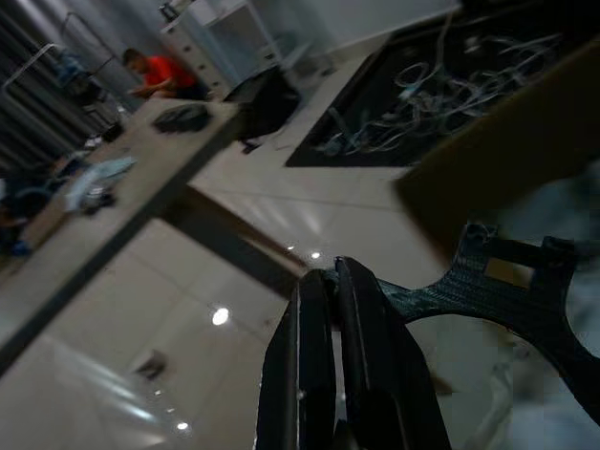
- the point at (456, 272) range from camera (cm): 10.5
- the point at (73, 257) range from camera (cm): 45.8
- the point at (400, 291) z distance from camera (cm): 10.5
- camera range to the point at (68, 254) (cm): 47.4
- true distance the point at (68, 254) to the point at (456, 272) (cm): 49.5
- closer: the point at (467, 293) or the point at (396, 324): point at (396, 324)
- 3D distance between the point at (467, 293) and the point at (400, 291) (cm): 1.7
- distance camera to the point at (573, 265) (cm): 9.7
